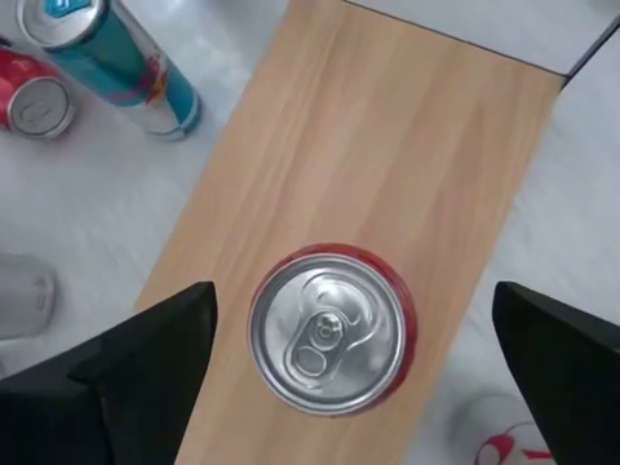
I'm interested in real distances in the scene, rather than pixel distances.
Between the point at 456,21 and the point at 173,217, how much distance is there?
27.6 centimetres

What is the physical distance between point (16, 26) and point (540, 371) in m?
0.48

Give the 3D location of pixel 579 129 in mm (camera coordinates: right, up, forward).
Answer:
(201, 77, 303)

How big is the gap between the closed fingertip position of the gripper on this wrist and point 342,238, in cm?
16.5

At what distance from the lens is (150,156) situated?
347mm

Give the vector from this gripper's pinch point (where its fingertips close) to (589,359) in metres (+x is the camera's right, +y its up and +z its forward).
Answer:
(0.037, -0.004, -0.036)

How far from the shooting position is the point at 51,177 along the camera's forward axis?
0.36 metres

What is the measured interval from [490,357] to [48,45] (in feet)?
1.08

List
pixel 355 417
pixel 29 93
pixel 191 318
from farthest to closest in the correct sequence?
1. pixel 29 93
2. pixel 355 417
3. pixel 191 318

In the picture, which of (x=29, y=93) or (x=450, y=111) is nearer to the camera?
(x=450, y=111)

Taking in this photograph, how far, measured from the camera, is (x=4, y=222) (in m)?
0.36

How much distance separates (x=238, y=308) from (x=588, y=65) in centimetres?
31.7

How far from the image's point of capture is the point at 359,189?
27.7 cm

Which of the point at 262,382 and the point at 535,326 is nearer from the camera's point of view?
the point at 535,326

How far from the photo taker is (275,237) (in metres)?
0.28

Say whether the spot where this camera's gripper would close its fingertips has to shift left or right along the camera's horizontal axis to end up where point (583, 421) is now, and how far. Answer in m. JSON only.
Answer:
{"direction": "right", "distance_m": 0.037}

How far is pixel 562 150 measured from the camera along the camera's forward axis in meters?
0.30

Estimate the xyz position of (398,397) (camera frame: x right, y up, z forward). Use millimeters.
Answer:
(54, -100, 251)

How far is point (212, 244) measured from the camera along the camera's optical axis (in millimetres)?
284

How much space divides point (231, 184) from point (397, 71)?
138 millimetres

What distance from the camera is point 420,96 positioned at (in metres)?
0.28

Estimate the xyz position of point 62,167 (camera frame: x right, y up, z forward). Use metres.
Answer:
(-0.208, 0.055, 0.356)

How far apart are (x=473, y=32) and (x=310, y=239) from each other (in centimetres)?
21.6

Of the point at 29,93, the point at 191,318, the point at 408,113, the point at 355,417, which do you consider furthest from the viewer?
the point at 29,93

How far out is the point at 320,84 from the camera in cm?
29.2

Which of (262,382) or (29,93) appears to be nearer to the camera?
(262,382)

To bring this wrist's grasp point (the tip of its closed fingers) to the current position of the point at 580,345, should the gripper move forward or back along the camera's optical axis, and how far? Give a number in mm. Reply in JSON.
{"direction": "back", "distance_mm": 33}
